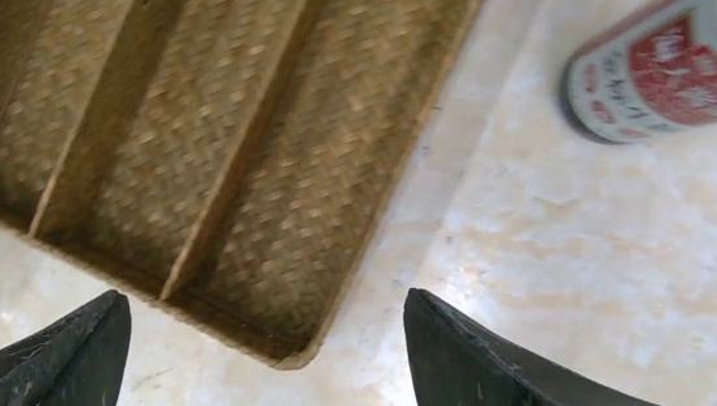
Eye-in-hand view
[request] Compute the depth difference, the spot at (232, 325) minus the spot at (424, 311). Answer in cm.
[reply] ~19.4 cm
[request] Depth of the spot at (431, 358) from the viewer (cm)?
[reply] ~12.7 cm
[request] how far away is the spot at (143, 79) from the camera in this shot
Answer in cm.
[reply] ~34.6 cm
